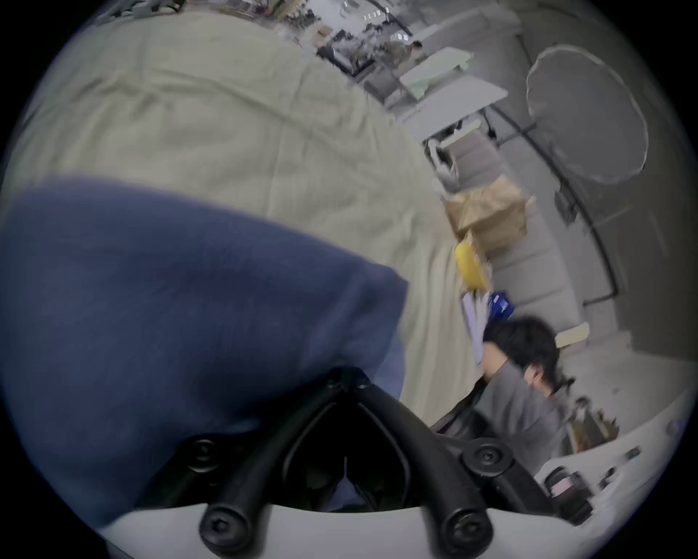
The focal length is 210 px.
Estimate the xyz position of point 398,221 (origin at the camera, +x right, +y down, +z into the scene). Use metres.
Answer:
(0.069, -0.081, 0.272)

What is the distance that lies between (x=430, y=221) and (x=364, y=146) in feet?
0.658

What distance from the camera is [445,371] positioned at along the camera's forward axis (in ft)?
0.775

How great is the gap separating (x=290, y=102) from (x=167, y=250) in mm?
240

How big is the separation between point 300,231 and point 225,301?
71 mm

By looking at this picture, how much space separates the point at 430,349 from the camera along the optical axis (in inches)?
8.65

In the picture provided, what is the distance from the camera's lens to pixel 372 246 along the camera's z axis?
0.202 meters

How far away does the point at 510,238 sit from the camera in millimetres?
566

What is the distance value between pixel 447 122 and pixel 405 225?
9.222 feet

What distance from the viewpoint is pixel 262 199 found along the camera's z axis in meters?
0.125

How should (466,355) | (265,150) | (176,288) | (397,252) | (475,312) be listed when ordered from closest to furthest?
(176,288), (265,150), (397,252), (466,355), (475,312)

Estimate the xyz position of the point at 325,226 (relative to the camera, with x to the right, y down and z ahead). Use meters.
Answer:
(-0.019, -0.044, 0.162)

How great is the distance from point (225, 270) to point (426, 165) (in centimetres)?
79.1

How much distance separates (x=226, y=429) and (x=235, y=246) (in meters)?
0.102

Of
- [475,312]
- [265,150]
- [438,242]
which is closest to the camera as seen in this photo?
[265,150]

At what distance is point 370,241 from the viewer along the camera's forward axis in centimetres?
20.2

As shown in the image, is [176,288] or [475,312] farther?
[475,312]

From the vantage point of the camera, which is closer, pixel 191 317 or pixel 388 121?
pixel 191 317

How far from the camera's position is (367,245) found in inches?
7.72

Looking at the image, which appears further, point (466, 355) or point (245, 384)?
point (466, 355)

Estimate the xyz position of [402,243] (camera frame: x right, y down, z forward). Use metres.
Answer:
(0.069, -0.047, 0.257)

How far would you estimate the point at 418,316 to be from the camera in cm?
22.1

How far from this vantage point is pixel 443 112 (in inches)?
80.02
